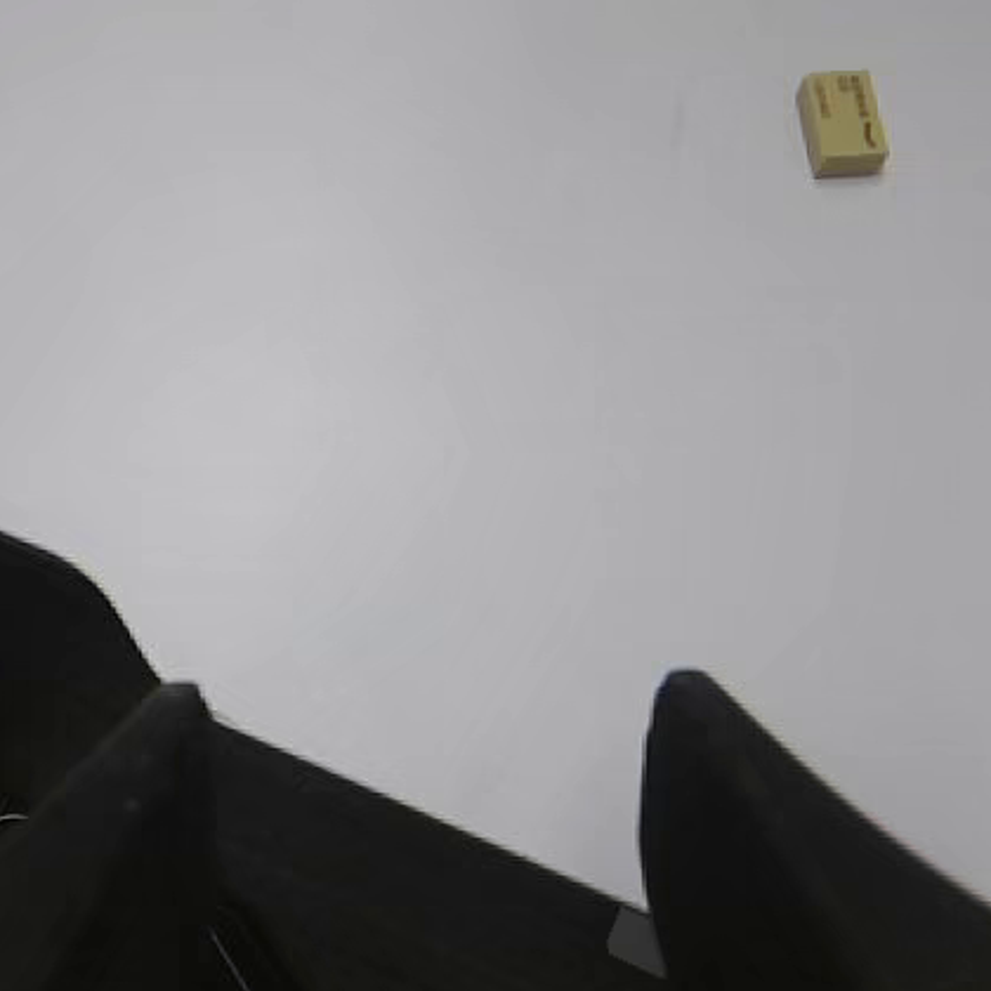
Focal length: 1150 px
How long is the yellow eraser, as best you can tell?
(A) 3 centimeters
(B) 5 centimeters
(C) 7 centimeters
A
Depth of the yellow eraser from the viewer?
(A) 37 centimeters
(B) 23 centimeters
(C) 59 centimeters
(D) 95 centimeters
A
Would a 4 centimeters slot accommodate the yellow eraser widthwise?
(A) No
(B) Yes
B
